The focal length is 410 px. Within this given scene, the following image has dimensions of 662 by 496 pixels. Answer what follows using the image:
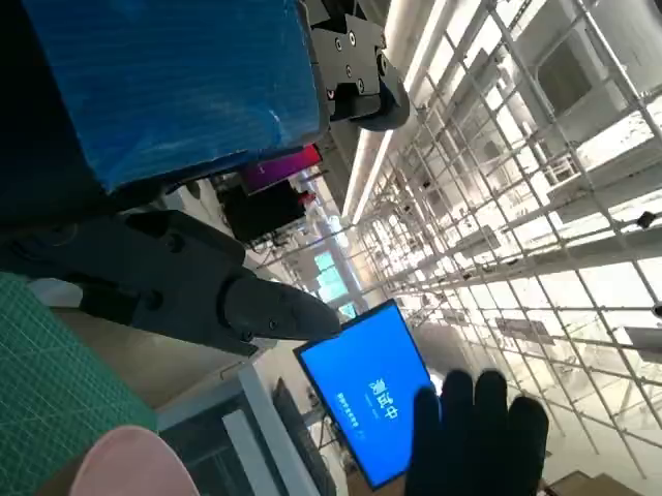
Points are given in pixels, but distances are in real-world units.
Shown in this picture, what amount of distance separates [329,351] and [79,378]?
0.75 metres

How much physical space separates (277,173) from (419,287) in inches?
162.95

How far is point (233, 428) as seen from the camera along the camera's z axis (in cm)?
98.5

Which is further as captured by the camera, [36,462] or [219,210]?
[219,210]

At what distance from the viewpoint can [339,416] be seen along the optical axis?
43.78 inches

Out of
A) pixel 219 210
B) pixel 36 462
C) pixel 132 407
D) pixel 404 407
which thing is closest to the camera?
pixel 36 462

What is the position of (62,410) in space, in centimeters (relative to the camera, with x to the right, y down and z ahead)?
(-25.5, 15.3, 38.4)

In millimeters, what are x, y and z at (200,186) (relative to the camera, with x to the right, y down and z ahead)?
(-468, -232, 1466)

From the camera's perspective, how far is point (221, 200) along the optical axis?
1.73 m

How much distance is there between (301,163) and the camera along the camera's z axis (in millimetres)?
1591

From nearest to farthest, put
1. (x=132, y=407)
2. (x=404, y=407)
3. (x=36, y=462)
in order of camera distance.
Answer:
(x=36, y=462), (x=132, y=407), (x=404, y=407)

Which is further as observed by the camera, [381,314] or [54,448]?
[381,314]

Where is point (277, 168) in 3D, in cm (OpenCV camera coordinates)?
(-20.2, -31.7, 157.7)

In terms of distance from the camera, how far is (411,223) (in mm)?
5369

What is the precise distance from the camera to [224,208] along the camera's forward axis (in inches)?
68.03

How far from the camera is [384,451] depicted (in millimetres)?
1125

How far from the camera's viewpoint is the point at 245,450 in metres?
0.98

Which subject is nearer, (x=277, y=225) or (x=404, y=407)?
(x=404, y=407)

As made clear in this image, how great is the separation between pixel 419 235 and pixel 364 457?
448.0cm

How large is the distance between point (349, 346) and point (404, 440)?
0.31m

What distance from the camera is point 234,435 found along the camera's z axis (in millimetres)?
984

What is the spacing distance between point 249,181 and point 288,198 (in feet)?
0.81

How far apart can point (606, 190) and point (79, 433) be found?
321.9cm
